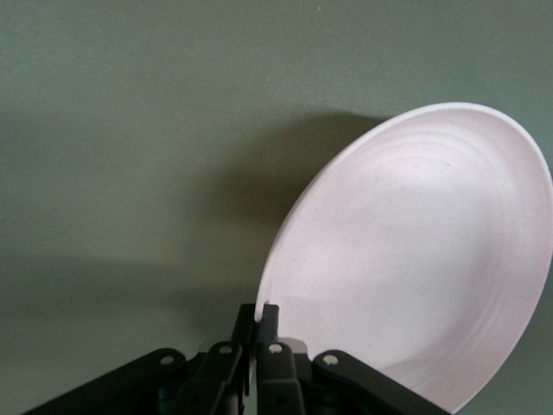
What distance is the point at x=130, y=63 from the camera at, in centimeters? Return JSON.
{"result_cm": 16.8}
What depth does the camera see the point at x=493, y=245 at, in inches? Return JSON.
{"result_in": 8.0}
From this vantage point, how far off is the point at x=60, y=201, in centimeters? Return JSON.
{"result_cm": 17.4}
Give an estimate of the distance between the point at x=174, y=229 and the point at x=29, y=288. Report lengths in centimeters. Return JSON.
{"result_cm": 8.2}
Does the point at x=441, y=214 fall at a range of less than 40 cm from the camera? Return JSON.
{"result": true}
